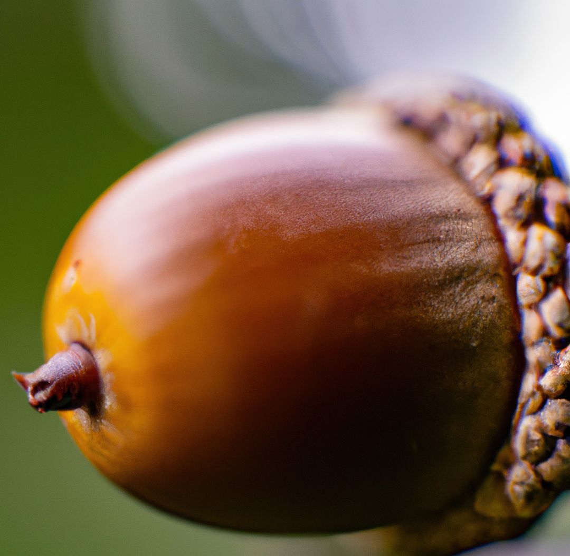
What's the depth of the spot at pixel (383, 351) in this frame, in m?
0.030 metres.
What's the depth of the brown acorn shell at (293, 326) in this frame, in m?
0.029 metres.
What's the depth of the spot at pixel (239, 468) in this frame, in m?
0.030 metres.
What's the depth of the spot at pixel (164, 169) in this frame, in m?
0.033 metres.
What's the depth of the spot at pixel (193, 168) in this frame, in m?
0.032 metres.
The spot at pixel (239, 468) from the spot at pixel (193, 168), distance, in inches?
0.4 inches.
